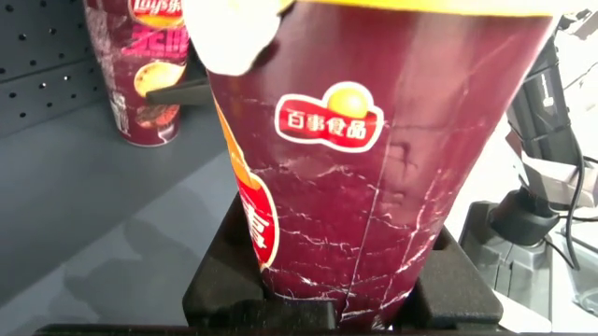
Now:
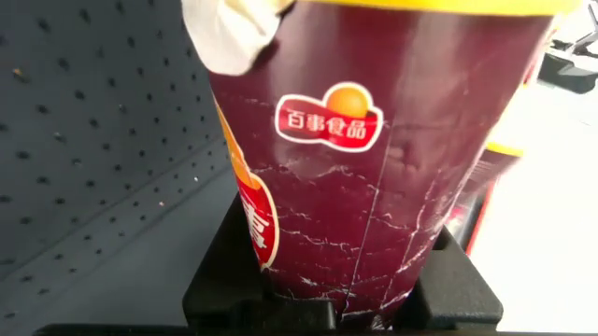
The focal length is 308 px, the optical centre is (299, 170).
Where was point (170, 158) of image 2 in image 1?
[86, 47]
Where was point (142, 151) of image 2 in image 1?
[53, 28]
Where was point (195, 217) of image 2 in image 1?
[109, 115]
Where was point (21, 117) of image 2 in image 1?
out of view
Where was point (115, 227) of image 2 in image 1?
[16, 103]
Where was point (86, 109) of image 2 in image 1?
out of view
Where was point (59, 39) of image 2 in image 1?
out of view
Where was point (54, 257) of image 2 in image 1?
out of view
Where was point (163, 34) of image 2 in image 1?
out of view
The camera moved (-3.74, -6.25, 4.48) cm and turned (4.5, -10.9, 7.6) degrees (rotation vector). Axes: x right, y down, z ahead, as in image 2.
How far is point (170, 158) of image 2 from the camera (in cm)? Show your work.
Same point in image 1: (86, 47)
Lens distortion: small
Corrected for the turn = (86, 47) rotated by (-4.5, 10.9, -7.6) degrees = (156, 107)
Shift in y = 107 - 158 = -51 px
Pixels from centre = 107 - 170 = -63 px
Depth = (focal length * move down - pixels from centre * move ahead) / shift = (308 * (-6.25) - (-63) * 4.48) / (-51) = (-1925 - (-282.24)) / (-51) = -1642.76 / (-51) = 32.2 cm
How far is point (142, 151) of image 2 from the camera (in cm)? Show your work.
Same point in image 1: (53, 28)
Lens distortion: small
Corrected for the turn = (53, 28) rotated by (-4.5, 10.9, -7.6) degrees = (130, 96)
Shift in y = 96 - 151 = -55 px
Pixels from centre = 96 - 170 = -74 px
Depth = (focal length * move down - pixels from centre * move ahead) / shift = (308 * (-6.25) - (-74) * 4.48) / (-55) = (-1925 - (-331.52)) / (-55) = -1593.48 / (-55) = 29.0 cm
